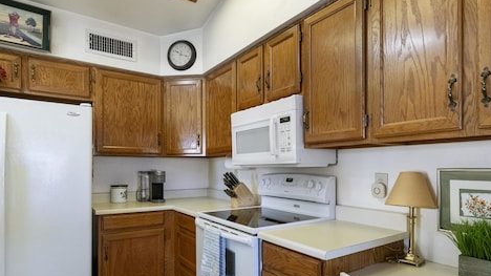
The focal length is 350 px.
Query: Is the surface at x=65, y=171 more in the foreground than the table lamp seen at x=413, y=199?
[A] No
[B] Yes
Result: [A]
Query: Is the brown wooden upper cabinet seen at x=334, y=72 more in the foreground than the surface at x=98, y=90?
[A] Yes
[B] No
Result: [A]
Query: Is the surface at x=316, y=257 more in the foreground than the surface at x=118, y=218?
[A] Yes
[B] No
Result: [A]
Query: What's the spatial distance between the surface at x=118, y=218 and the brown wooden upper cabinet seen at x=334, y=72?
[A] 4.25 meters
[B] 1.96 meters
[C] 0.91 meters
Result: [B]
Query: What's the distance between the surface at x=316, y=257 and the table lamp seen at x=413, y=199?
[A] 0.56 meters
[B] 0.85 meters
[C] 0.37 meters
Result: [A]
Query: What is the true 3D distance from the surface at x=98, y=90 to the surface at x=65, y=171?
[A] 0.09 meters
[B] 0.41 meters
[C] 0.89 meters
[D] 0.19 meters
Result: [C]
